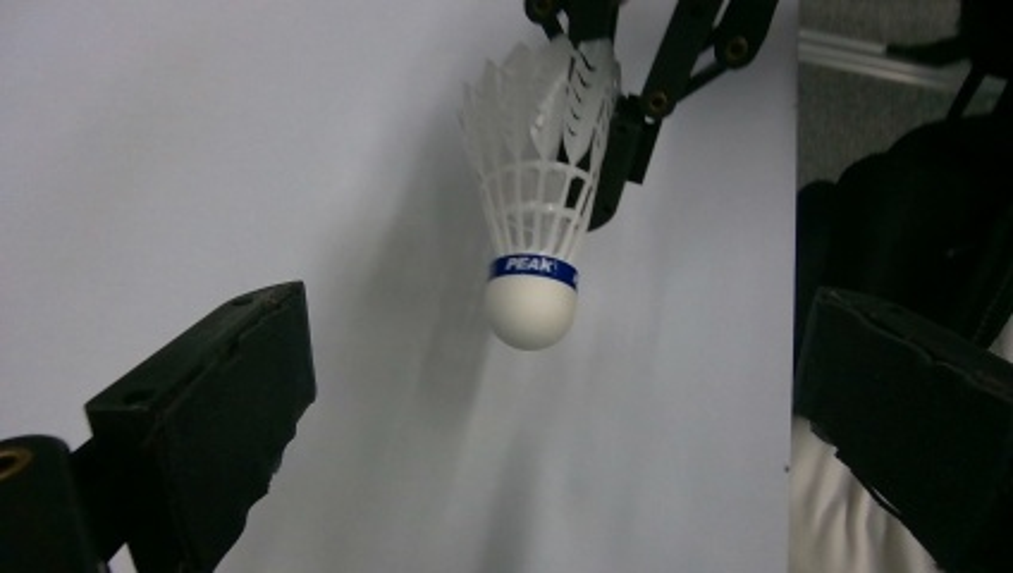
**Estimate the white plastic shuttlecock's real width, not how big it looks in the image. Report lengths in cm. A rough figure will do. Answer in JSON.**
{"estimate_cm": 3}

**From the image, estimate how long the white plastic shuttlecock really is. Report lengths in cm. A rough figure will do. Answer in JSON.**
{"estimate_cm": 8}

